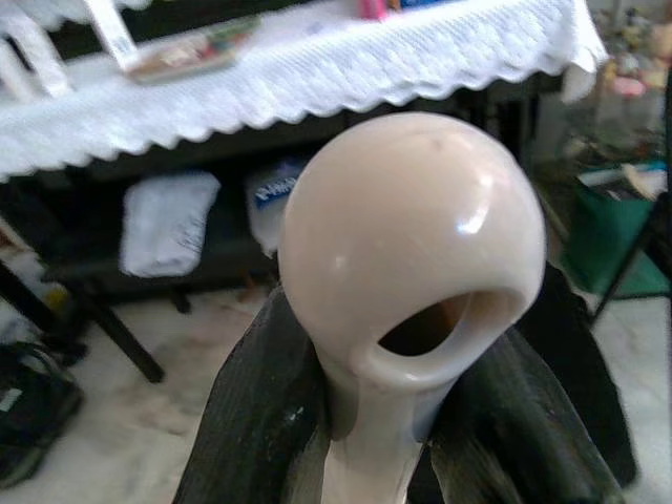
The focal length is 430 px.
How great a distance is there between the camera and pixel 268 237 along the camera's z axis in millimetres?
774

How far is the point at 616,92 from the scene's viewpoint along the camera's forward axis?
1062mm

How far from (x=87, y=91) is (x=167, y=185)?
8.19 inches

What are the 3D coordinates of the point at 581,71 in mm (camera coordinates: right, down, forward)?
(356, -262, 630)

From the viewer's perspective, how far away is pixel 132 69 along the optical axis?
0.697 metres

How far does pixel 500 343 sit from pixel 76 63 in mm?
1101

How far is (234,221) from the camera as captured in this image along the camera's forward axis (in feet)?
2.784

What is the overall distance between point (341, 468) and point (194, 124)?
2.385 ft

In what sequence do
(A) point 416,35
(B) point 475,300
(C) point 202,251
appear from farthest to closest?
(C) point 202,251 → (A) point 416,35 → (B) point 475,300

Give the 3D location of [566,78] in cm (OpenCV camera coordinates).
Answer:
(34.7, -26.3, 65.4)

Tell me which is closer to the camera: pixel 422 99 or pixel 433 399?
pixel 433 399

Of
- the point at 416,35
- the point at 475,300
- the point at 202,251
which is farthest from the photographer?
the point at 202,251

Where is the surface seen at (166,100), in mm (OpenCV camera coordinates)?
(-286, -245, 701)

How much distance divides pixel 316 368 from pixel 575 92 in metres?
0.756

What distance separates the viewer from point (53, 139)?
751mm

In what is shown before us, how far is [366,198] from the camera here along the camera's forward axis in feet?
0.173

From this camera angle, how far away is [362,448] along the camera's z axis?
75 mm

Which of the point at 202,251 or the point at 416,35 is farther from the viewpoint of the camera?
the point at 202,251

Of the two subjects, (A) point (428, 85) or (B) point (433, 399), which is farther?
(A) point (428, 85)

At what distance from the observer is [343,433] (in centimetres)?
7.2

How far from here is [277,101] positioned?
0.692m

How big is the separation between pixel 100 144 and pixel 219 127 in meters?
0.223
